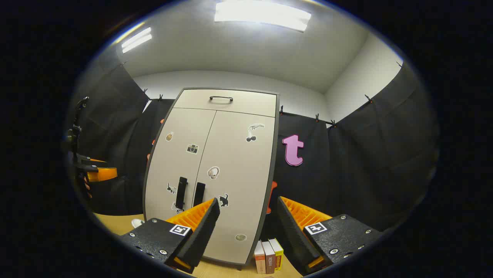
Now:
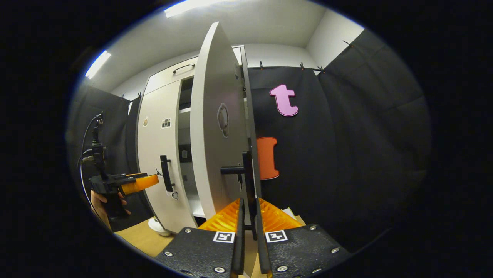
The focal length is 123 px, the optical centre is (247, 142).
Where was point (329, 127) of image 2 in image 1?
[323, 180]
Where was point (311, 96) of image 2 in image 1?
[317, 150]
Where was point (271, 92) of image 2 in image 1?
[283, 140]
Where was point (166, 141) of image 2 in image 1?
[188, 165]
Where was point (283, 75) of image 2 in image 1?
[298, 125]
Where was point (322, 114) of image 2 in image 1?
[321, 167]
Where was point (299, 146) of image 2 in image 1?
[291, 191]
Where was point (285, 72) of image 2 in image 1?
[301, 122]
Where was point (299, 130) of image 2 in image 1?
[295, 178]
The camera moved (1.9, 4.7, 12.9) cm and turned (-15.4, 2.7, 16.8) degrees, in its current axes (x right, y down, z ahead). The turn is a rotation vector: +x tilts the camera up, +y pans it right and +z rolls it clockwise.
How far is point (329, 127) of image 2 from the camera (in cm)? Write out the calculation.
Same point in image 1: (323, 180)
Lens distortion: too large to triangulate
Estimated depth ≈ 70.8 cm
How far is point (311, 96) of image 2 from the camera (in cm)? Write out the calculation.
Same point in image 1: (317, 150)
Lens distortion: too large to triangulate
Estimated depth ≈ 75.4 cm
